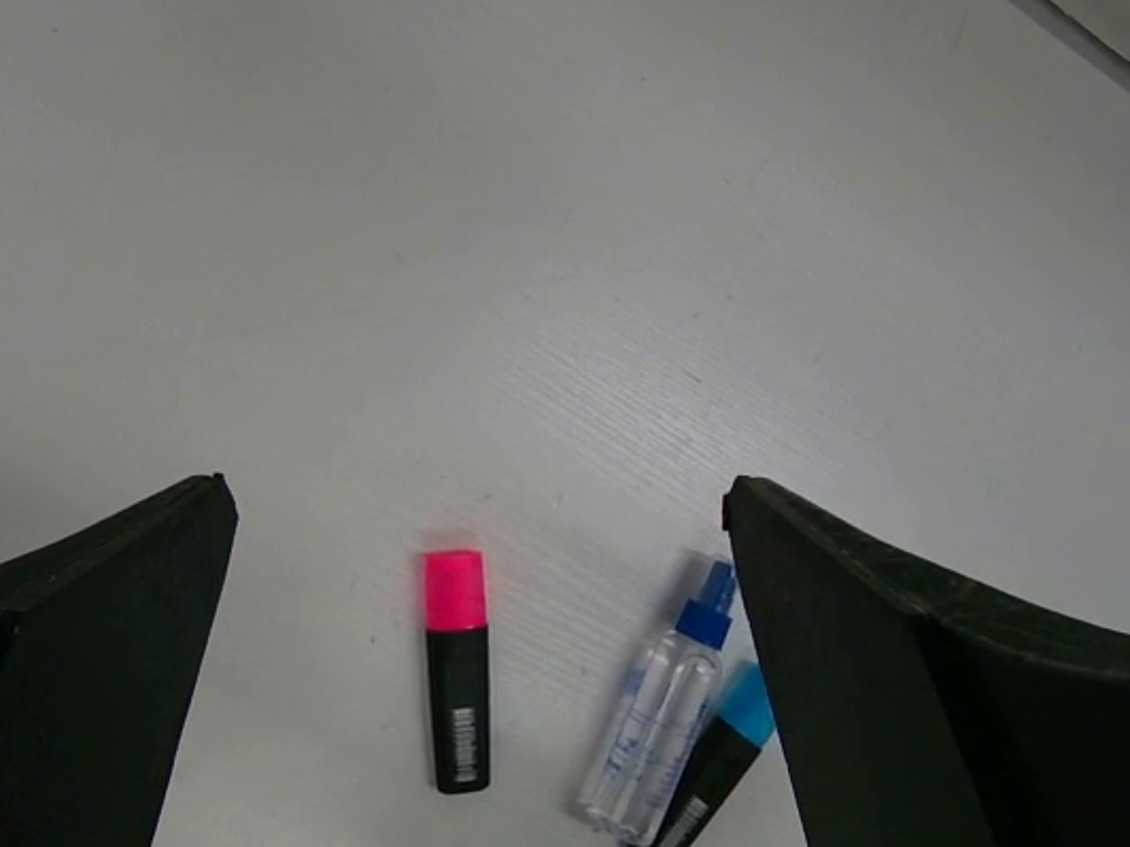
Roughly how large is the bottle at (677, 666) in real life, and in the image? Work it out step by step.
Physical size ≈ 12.9 cm
Edges: (609, 831), (722, 561)
Size in the image = √((722 − 609)² + (831 − 561)²) = 293 px
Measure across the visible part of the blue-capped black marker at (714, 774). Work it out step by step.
Physical size ≈ 2.5 cm
Edges: (691, 758), (734, 788)
Size in the image = √((734 − 691)² + (788 − 758)²) = 52 px
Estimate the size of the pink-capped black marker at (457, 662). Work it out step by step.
Physical size ≈ 10.6 cm
Edges: (454, 550), (462, 792)
Size in the image = √((462 − 454)² + (792 − 550)²) = 242 px
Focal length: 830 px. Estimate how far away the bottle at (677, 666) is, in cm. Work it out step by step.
Depth = focal length × physical size ÷ size in the image = 830 × 12.9 ÷ 293 = 36.5 cm
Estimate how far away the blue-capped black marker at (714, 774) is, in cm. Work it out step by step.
Depth = focal length × physical size ÷ size in the image = 830 × 2.5 ÷ 52 = 39.9 cm
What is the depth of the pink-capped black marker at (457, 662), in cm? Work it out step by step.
Depth = focal length × physical size ÷ size in the image = 830 × 10.6 ÷ 242 = 36.4 cm
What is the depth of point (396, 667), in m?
0.369
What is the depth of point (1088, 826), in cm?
6.1
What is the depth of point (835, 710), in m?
0.104
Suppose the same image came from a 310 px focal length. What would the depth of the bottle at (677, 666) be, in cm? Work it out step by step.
Depth = focal length × physical size ÷ size in the image = 310 × 12.9 ÷ 293 = 13.6 cm
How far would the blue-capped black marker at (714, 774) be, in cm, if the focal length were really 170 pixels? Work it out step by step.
Depth = focal length × physical size ÷ size in the image = 170 × 2.5 ÷ 52 = 8.2 cm
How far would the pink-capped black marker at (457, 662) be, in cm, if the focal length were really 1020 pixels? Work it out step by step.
Depth = focal length × physical size ÷ size in the image = 1020 × 10.6 ÷ 242 = 44.7 cm
